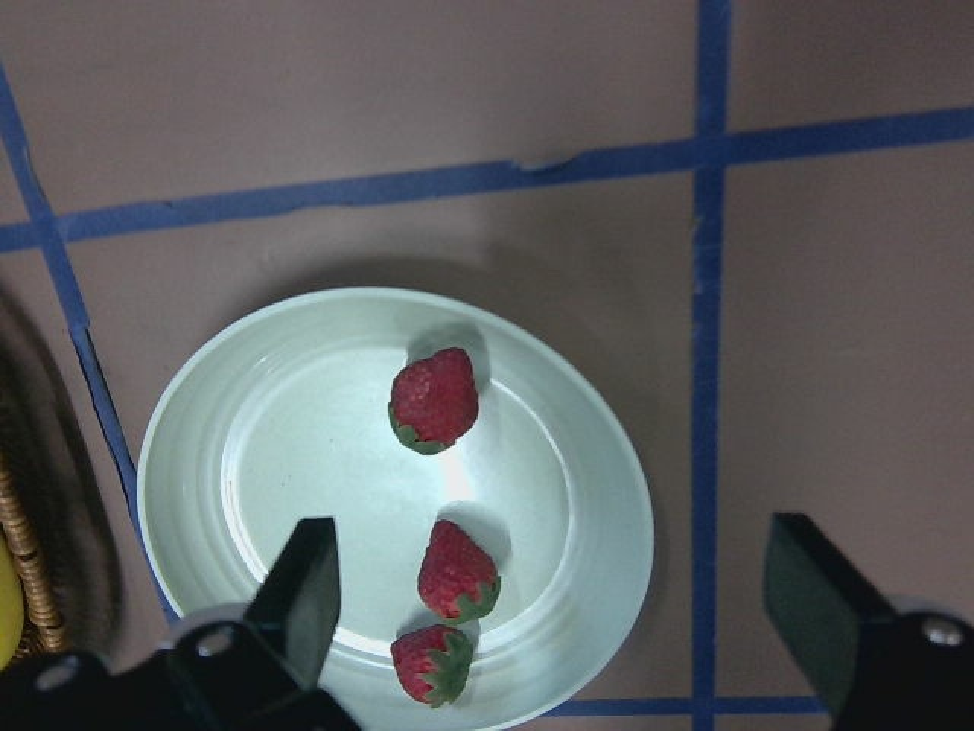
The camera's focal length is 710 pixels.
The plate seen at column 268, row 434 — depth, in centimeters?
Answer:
28cm or so.
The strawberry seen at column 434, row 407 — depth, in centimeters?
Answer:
24cm or so.
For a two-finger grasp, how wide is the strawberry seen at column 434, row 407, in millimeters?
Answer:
I'd say 31mm.
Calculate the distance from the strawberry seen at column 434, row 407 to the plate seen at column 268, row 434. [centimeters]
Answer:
About 8cm, straight-line.
